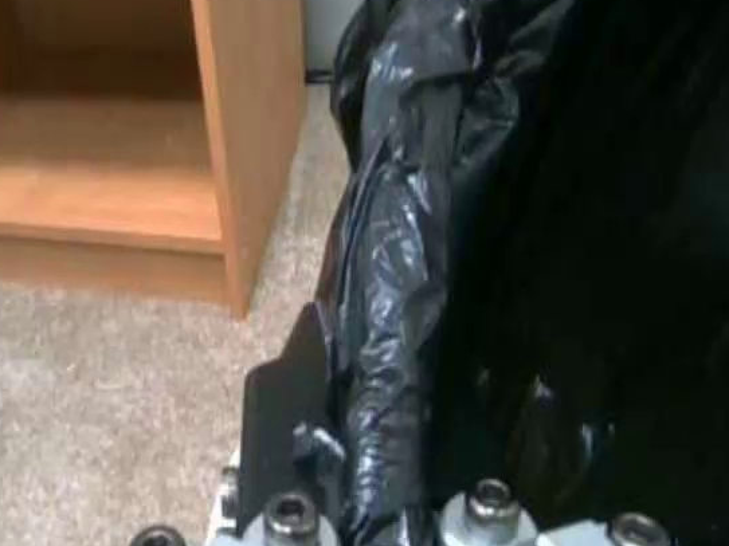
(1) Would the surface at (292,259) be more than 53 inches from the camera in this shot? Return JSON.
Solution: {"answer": false}
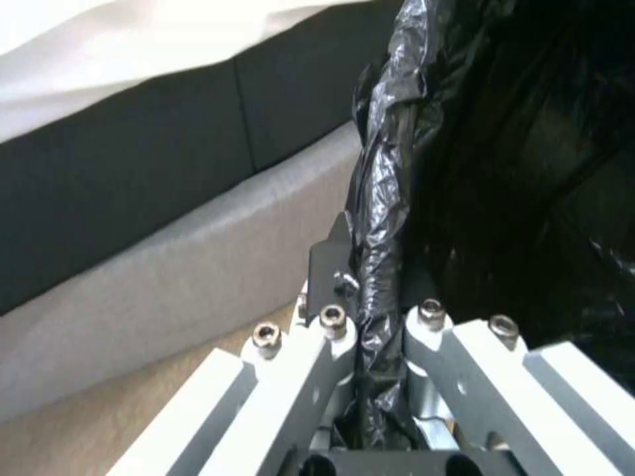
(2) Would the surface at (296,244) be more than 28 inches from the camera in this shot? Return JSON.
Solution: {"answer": false}
